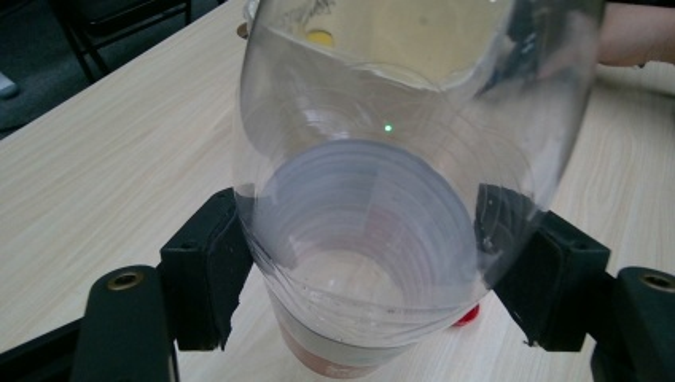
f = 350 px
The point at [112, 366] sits 47 mm from the camera.
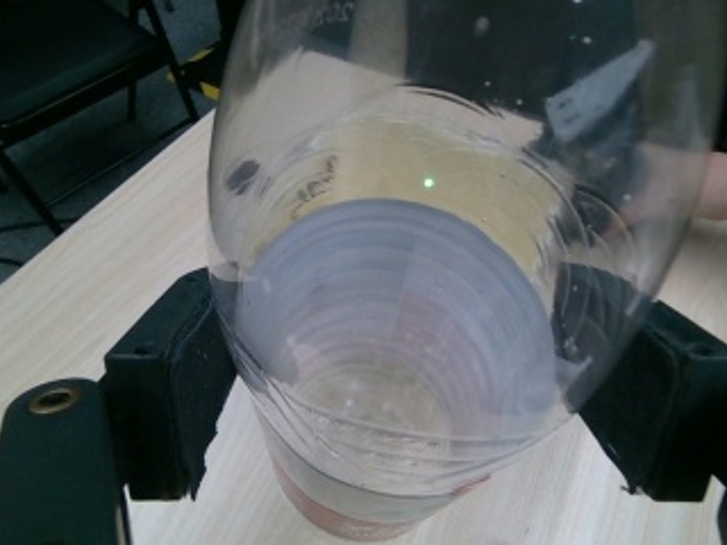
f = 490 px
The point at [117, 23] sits 1088 mm from the camera.
